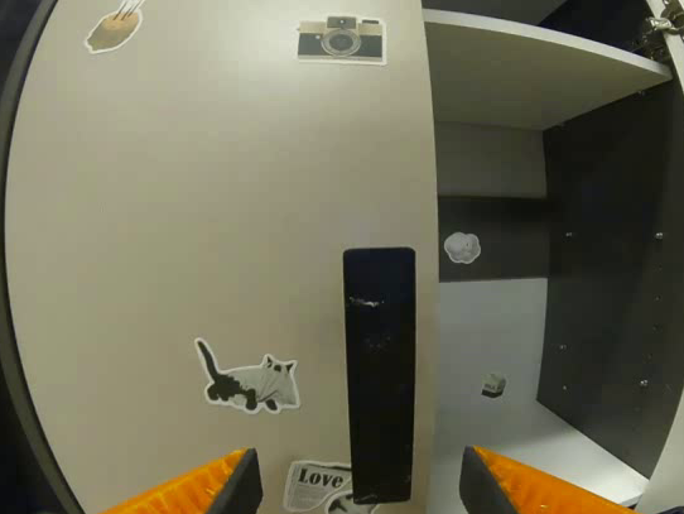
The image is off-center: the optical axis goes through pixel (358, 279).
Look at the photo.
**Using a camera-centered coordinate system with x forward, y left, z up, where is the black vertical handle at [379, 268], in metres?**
[0.158, -0.007, 0.005]

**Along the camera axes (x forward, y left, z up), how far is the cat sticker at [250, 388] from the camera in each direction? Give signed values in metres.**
[0.194, 0.056, -0.063]

